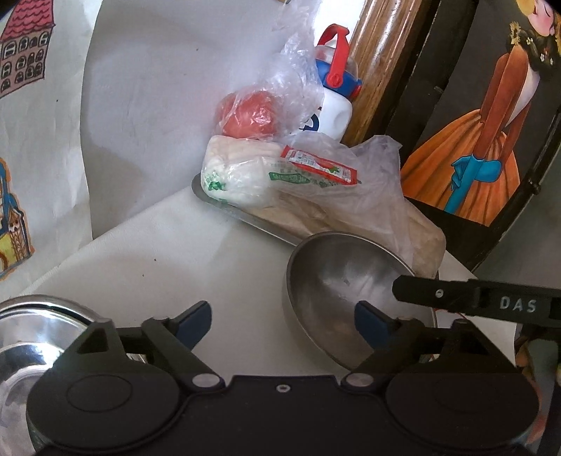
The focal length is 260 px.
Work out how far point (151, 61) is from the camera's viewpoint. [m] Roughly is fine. About 0.15 metres.
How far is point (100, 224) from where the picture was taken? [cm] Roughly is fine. I'd estimate 20 centimetres.
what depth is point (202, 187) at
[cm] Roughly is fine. Depth: 26 centimetres.
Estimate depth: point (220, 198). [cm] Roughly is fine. Close to 25 centimetres.
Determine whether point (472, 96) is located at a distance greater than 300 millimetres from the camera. Yes.
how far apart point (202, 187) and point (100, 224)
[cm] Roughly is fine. About 11 centimetres.
